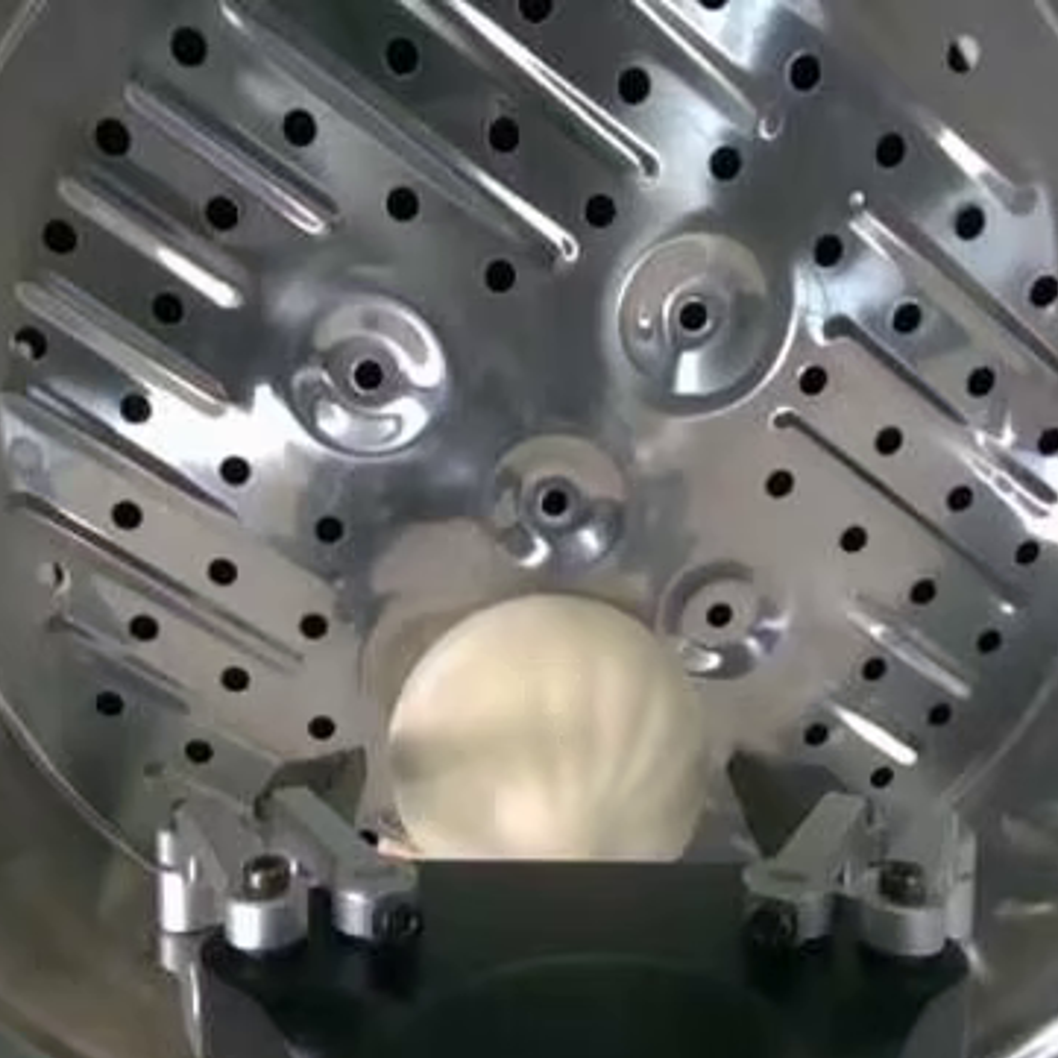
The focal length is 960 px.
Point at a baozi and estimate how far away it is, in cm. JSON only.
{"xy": [549, 719], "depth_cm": 23.1}
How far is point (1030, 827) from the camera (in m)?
0.23
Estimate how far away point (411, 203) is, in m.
0.20
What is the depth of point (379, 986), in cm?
13.4
